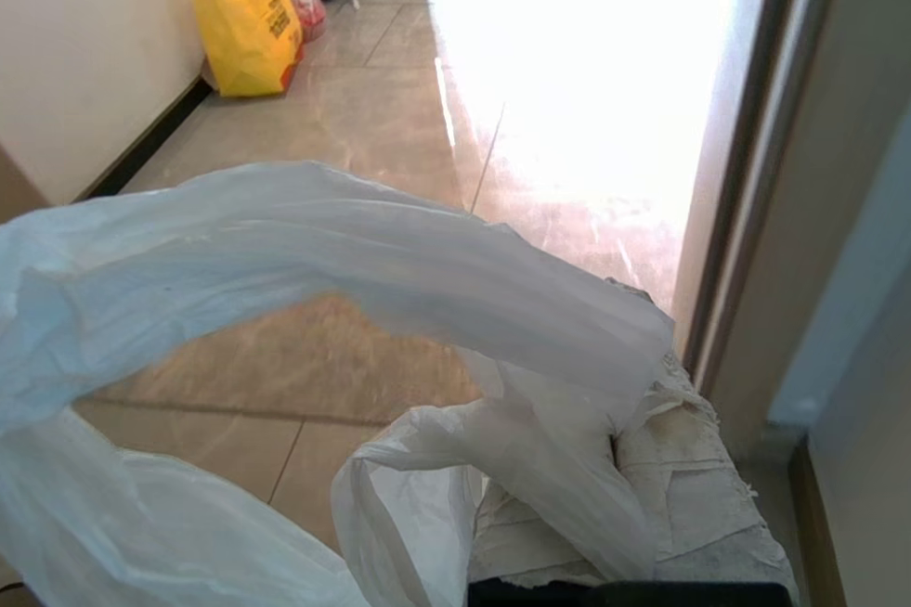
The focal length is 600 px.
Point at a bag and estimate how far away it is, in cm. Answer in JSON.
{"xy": [248, 25], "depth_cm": 138.6}
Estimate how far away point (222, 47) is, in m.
1.401
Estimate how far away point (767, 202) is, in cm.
50.5
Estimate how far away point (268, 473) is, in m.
0.824
